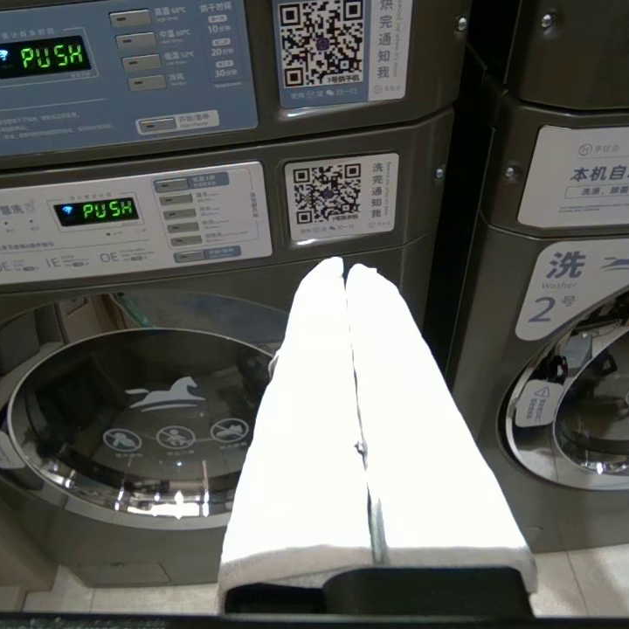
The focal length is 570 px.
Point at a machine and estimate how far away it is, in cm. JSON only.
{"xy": [52, 260], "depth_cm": 54.6}
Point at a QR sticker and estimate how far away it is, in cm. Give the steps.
Position in the image: (324, 59)
Edges: (280, 44), (364, 40)
Apparent size = sqrt((364 - 280)^2 + (44 - 40)^2) = 84 px
Actual size ≈ 6.3 cm
Distance = focal length * actual size / apparent size = 570 * 6.3 / 84 = 42.8 cm
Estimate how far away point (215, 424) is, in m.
0.795
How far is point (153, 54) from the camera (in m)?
0.415
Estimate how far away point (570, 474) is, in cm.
91.7
